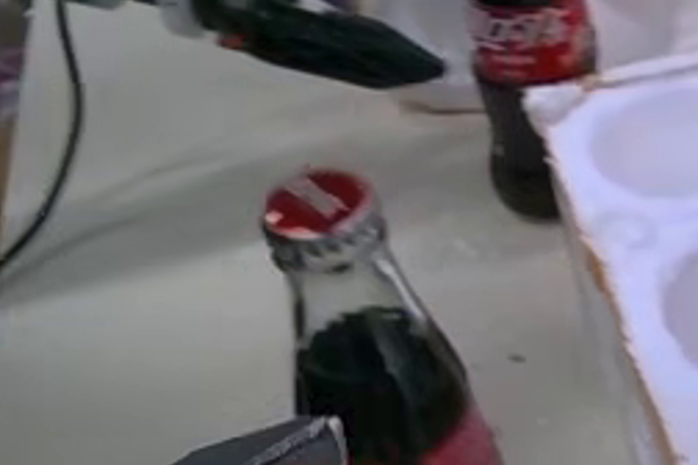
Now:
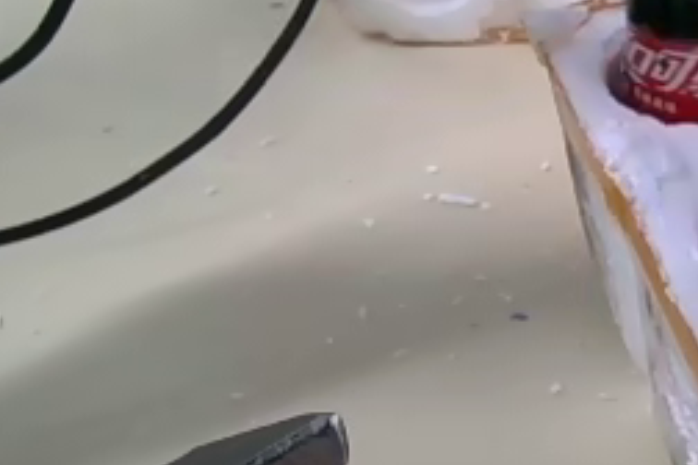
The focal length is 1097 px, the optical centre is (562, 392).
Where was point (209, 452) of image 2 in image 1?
on the gripper
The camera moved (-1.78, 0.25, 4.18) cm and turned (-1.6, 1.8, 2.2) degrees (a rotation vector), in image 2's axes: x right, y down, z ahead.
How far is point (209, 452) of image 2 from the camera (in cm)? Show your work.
Same point in image 1: it moves with the camera, so can't triangulate
Estimated depth ≈ 8.7 cm
